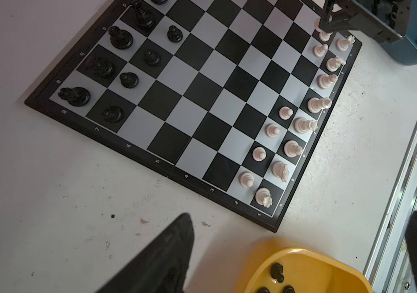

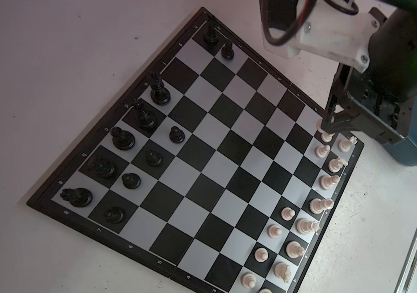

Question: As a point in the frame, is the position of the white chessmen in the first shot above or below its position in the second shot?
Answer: Above.

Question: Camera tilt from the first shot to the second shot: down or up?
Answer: Up.

